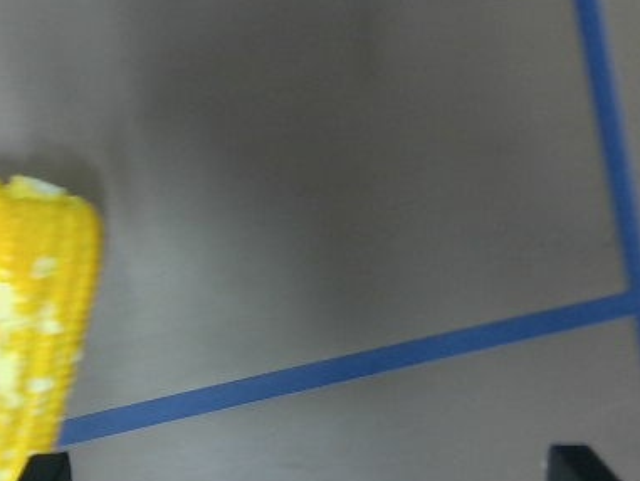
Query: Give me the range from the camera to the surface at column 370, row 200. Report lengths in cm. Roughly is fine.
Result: 30 cm
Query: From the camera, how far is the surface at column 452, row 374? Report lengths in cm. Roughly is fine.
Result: 32 cm
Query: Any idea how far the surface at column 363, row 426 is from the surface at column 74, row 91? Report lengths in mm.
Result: 170 mm
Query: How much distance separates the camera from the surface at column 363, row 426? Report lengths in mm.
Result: 315 mm
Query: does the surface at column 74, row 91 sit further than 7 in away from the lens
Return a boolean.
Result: True
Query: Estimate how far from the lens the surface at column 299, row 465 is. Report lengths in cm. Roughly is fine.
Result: 31 cm
